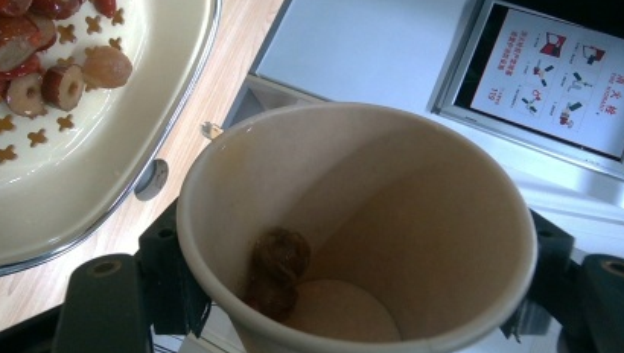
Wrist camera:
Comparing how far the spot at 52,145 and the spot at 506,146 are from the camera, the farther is the spot at 506,146.
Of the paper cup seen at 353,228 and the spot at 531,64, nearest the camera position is the paper cup seen at 353,228.
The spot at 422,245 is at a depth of 11 cm.
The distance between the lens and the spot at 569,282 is 7 cm.
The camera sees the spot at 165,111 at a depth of 14 cm.
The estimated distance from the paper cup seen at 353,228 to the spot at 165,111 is 10 cm.
